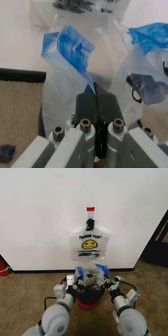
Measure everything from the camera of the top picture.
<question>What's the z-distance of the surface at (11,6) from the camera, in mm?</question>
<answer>About 385 mm from the camera.</answer>
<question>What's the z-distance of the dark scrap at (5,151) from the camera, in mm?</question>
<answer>About 421 mm from the camera.</answer>
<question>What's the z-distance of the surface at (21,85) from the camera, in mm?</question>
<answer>About 559 mm from the camera.</answer>
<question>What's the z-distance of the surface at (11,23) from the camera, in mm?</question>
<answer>About 415 mm from the camera.</answer>
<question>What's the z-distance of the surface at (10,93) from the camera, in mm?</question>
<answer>About 525 mm from the camera.</answer>
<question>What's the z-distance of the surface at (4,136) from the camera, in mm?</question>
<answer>About 445 mm from the camera.</answer>
